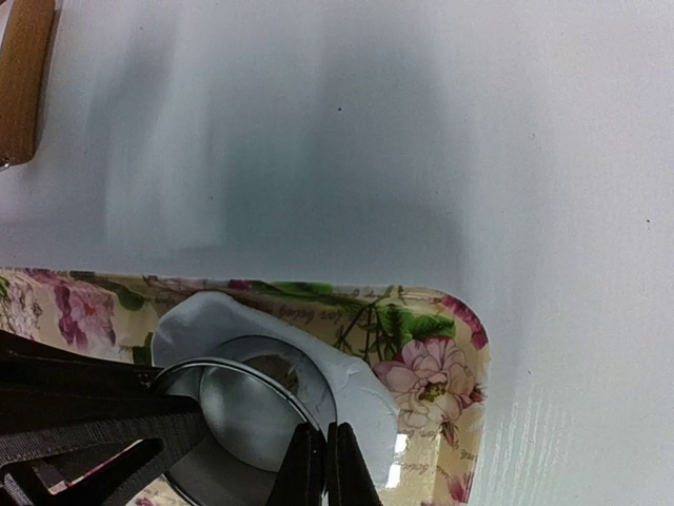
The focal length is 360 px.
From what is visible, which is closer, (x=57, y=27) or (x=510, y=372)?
(x=510, y=372)

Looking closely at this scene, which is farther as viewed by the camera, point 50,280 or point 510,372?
point 50,280

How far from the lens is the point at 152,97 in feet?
0.385

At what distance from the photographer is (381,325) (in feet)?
0.349

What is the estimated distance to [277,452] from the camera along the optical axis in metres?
0.111

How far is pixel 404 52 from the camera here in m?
0.101

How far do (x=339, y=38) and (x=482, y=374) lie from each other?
111mm

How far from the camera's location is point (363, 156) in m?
0.106

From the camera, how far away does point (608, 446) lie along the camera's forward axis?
9.5 cm

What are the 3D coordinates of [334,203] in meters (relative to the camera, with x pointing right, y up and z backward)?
(0.001, 0.015, -0.108)

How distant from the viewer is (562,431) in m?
0.099

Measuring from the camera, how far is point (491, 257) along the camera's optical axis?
0.101 metres

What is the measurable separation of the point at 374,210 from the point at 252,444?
8.9 centimetres

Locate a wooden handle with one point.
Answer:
[21, 85]

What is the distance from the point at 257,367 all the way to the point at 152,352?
4.3cm

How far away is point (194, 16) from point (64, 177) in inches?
3.44

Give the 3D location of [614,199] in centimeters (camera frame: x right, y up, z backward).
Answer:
(9.3, 1.8, -9.2)
